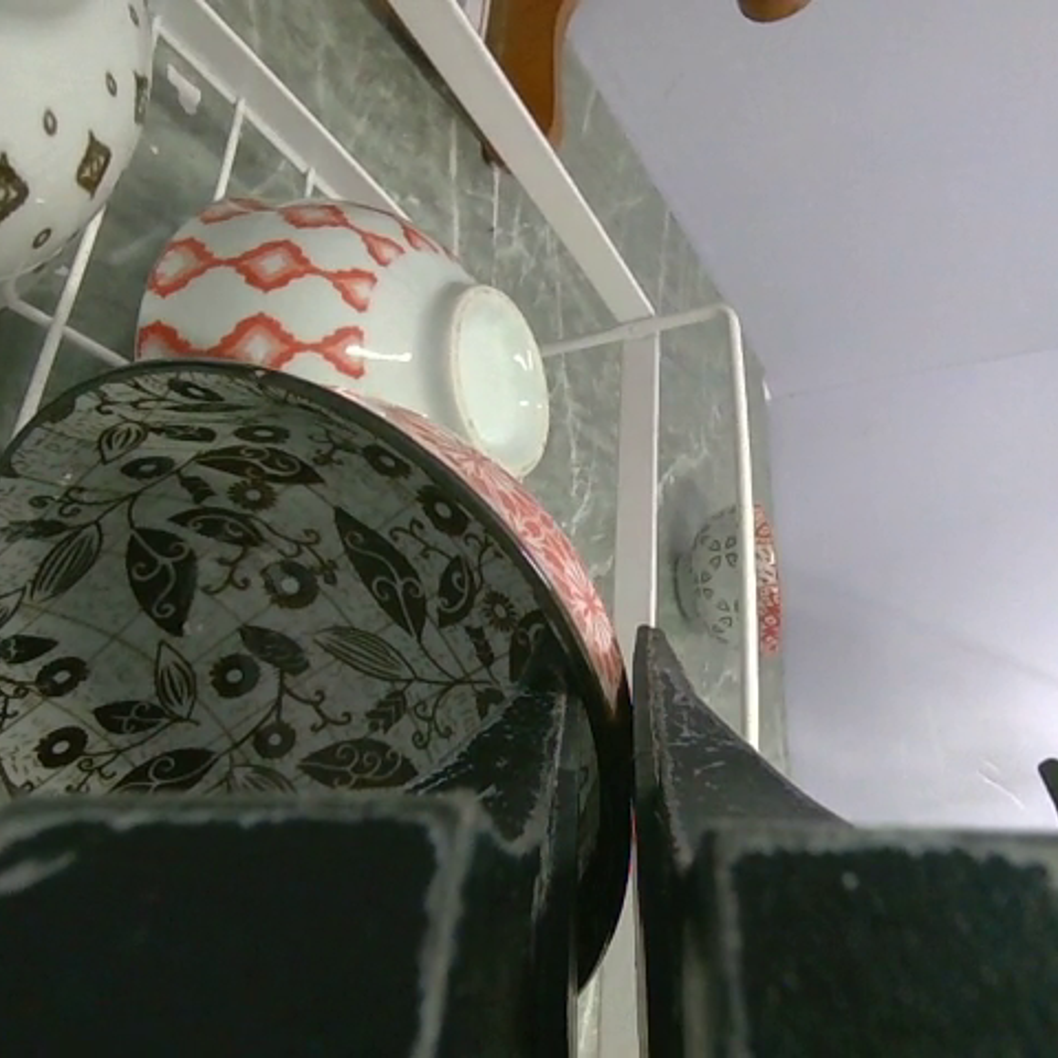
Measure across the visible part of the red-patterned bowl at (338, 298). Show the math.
True size ≈ 9.4 cm
Edge pixels: (161, 252), (546, 374)
Size in pixels = √((546 - 161)² + (374 - 252)²) = 404 px
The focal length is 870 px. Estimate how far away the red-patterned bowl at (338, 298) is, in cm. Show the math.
Depth = focal length × true size / size in pixels = 870 × 9.4 / 404 = 20.2 cm
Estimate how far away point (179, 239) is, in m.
0.192
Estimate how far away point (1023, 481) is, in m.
0.926
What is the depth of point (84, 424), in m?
0.139
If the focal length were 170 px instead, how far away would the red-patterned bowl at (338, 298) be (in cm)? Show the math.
Depth = focal length × true size / size in pixels = 170 × 9.4 / 404 = 4.0 cm
